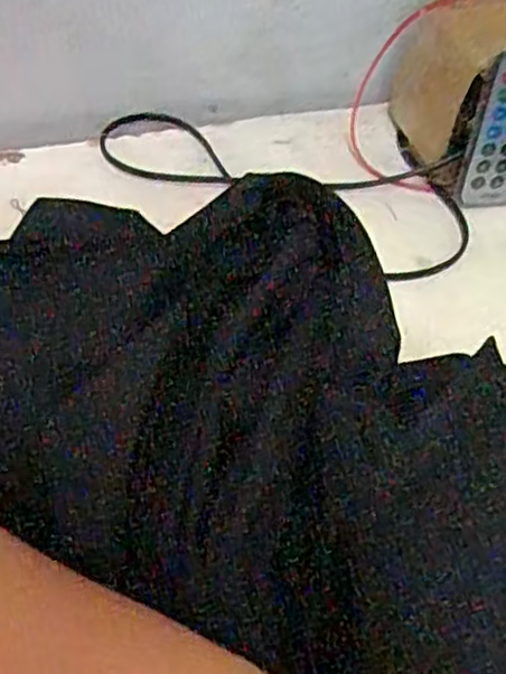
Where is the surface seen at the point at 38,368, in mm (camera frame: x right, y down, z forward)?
(-88, 13, 309)

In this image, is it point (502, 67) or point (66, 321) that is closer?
point (66, 321)

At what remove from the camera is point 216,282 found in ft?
1.02

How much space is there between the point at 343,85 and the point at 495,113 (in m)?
0.14

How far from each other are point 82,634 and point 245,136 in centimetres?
32.2

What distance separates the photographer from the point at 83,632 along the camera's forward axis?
0.744ft

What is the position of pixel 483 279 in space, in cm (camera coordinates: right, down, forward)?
(11.9, -3.0, 41.3)

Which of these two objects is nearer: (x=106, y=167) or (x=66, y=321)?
(x=66, y=321)

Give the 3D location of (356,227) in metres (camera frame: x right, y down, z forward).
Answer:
(0.039, -0.042, 0.299)

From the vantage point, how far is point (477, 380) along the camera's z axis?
1.070ft

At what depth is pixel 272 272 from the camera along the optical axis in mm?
309

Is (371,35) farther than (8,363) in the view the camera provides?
Yes

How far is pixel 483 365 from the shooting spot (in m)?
0.33

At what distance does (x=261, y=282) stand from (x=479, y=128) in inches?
6.92

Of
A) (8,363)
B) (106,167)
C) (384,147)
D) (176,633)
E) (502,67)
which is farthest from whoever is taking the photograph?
(384,147)

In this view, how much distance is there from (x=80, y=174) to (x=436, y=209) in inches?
8.04

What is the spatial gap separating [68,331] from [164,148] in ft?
0.60

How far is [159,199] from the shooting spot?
442 mm

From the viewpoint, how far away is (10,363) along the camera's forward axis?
30.6 centimetres

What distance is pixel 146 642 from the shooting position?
227 mm

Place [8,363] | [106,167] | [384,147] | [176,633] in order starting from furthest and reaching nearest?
[384,147], [106,167], [8,363], [176,633]

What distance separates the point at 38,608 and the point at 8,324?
11.9cm

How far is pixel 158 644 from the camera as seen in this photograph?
227 millimetres
